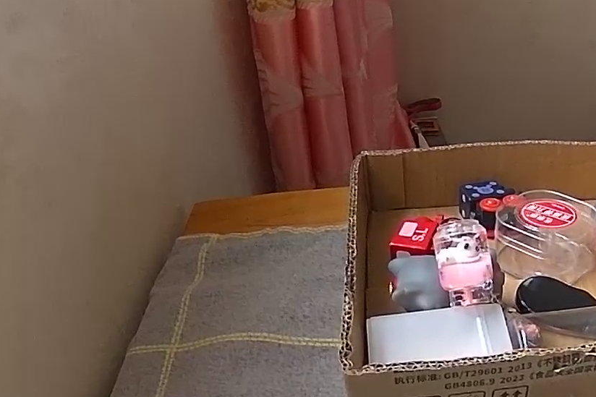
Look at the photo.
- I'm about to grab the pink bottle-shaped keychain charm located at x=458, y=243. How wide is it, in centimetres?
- 3.4 centimetres
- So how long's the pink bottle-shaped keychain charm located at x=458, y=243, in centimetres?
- 5.2 centimetres
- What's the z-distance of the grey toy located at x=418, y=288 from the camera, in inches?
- 13.3 inches
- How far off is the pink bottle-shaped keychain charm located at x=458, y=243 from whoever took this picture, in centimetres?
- 32.4 centimetres
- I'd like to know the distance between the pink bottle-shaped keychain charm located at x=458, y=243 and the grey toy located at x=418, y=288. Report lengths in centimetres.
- 3.9 centimetres
